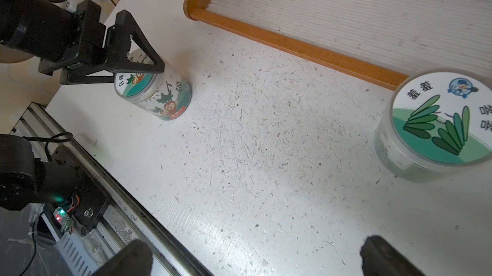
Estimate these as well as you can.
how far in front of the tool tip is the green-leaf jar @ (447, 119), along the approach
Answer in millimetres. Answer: 101 mm
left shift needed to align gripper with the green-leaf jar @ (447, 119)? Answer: No
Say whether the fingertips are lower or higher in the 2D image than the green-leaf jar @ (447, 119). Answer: Lower
